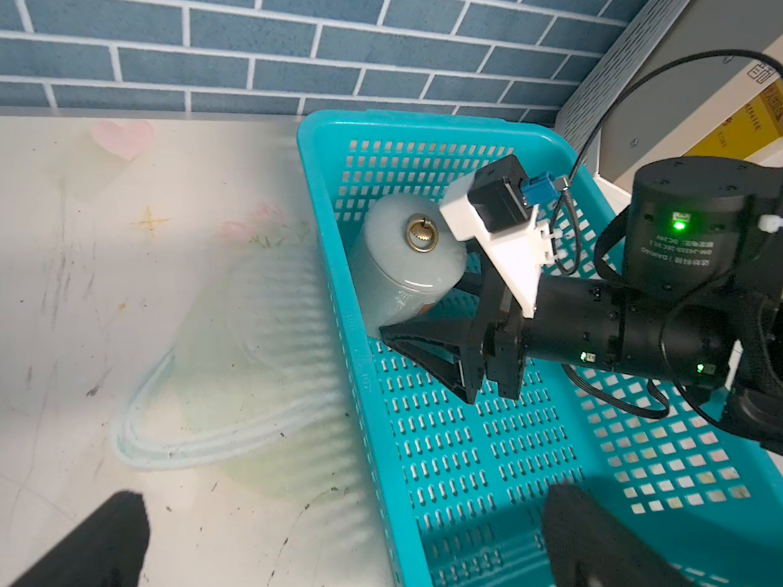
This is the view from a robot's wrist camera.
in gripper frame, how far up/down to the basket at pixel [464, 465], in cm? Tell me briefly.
It's 18.4cm down.
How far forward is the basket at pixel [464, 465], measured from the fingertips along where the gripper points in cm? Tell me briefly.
That'd be 15.2cm.
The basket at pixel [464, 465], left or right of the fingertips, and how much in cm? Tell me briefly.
9.0cm right, more or less.
